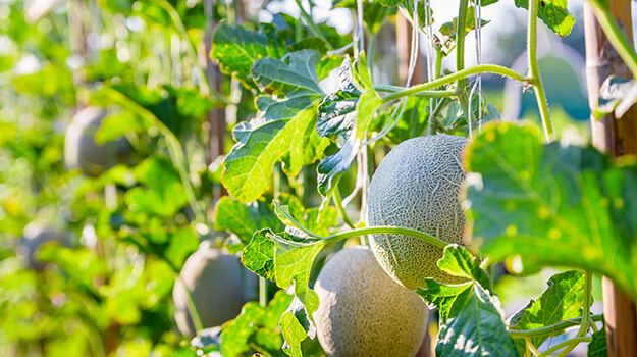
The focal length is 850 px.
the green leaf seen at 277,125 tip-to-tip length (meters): 0.182
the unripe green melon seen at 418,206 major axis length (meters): 0.142
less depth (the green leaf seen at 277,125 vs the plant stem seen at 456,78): plant stem
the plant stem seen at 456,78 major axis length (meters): 0.130
